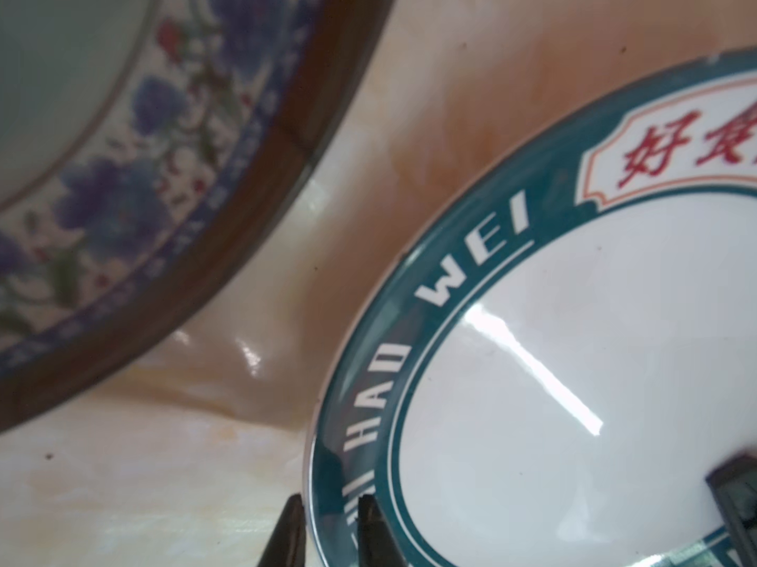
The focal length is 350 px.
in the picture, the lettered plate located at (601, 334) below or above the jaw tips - above
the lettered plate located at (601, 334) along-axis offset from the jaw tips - 0.9 inches
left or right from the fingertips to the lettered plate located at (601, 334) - right
